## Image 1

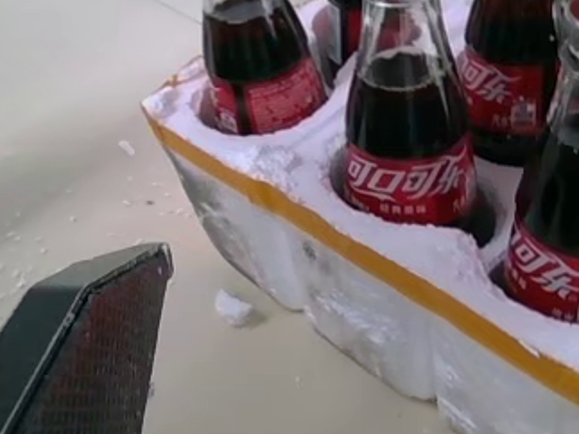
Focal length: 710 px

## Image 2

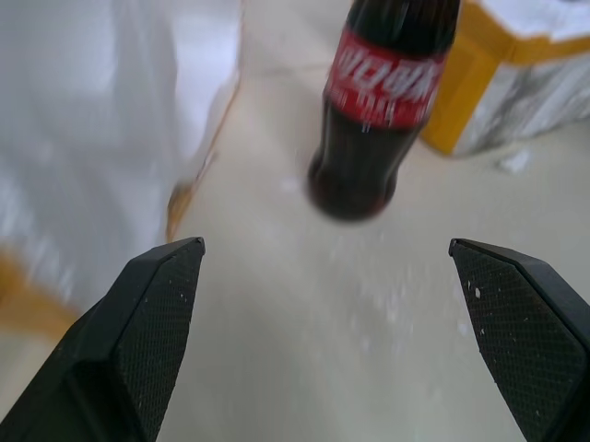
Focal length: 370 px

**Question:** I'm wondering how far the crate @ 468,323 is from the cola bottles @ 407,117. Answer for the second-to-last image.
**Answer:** 7.0 cm or so.

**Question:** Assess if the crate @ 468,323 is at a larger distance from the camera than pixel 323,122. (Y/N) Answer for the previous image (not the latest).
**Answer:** N

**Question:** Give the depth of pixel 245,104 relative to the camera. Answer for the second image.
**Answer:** Approximately 30.1 cm.

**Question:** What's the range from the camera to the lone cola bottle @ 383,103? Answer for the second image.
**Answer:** Its depth is about 16.4 cm.

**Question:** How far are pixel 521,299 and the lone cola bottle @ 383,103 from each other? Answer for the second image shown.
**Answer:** I'd say 11.5 cm.

